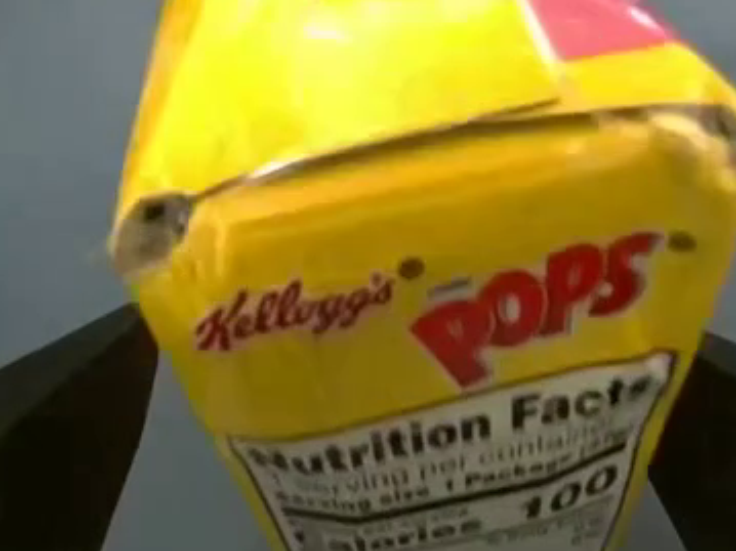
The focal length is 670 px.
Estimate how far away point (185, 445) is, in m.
0.17
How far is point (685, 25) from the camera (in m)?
0.28
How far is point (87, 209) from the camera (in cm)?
24.3
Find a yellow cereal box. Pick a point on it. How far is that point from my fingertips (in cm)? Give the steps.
Where the fingertips would meet: pixel (397, 337), depth ≈ 10.9 cm
Yellow cereal box: pixel (447, 156), depth ≈ 4.4 cm
Ahead = object depth - fingertip depth = 4.4 - 10.9 = -6.5 cm
Right of the fingertips ≈ -0.3 cm
Down from the fingertips ≈ -2.3 cm
Distance = sqrt(ahead^2 + right^2 + down^2) = sqrt((-6.5)^2 + (-0.3)^2 + (-2.3)^2) = 6.9 cm
